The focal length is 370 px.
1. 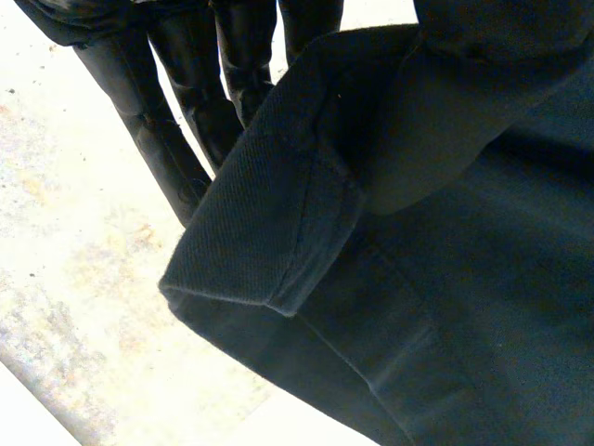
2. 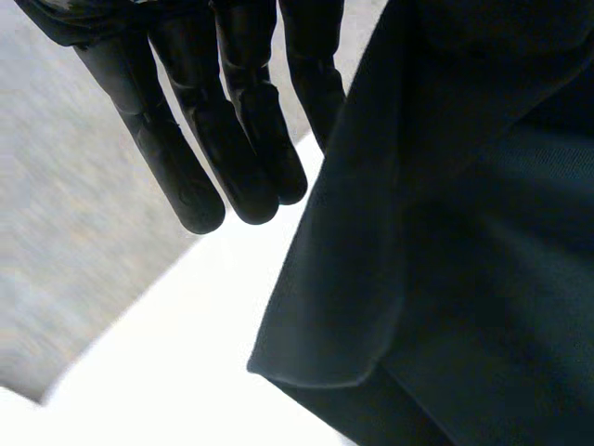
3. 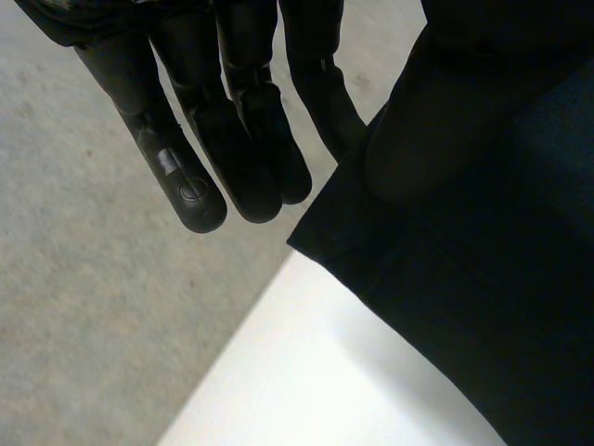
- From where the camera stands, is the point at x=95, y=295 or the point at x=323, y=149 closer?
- the point at x=95, y=295
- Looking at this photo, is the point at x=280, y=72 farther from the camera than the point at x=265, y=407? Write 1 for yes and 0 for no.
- 1
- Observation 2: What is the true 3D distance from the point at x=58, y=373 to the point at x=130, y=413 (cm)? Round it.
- around 29 centimeters
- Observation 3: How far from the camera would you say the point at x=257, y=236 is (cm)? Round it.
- around 56 centimeters
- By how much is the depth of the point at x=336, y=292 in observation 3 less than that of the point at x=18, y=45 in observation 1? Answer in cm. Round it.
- 24 centimeters
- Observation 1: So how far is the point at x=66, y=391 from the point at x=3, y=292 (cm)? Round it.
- around 21 centimeters
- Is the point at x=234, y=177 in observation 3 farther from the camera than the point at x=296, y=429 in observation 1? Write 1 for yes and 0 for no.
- 0
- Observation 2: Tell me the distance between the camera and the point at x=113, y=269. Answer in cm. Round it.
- around 63 centimeters
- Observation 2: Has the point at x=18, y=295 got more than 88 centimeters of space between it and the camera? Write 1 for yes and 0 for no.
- 0
